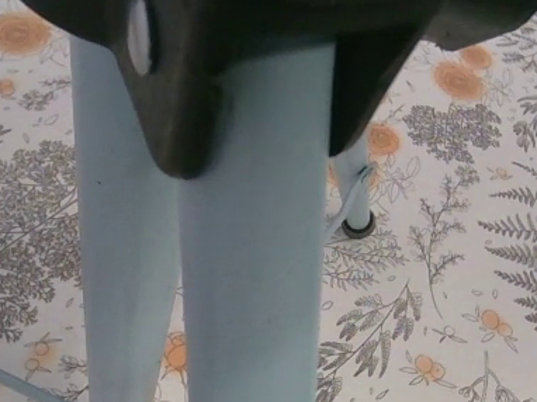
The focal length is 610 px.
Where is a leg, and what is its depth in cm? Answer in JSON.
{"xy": [253, 204], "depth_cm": 5.3}
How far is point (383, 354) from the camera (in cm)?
33.3
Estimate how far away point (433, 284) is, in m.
0.365
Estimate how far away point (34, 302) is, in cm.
30.9
